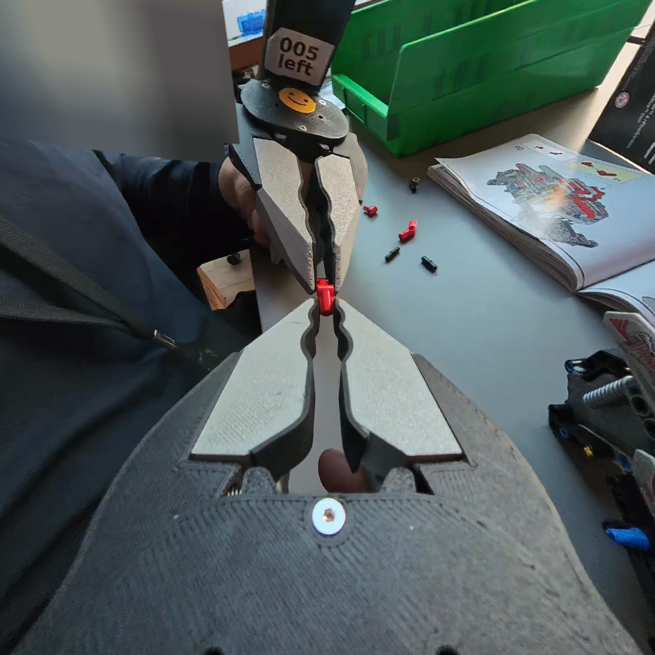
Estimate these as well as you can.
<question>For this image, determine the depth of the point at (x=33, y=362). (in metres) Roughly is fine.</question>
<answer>Roughly 0.15 m from the viewpoint.</answer>
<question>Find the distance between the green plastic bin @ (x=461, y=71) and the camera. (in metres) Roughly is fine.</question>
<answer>0.27 m.</answer>
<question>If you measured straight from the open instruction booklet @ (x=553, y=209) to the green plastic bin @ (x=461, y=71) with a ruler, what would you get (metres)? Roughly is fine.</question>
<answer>Approximately 0.18 m.</answer>
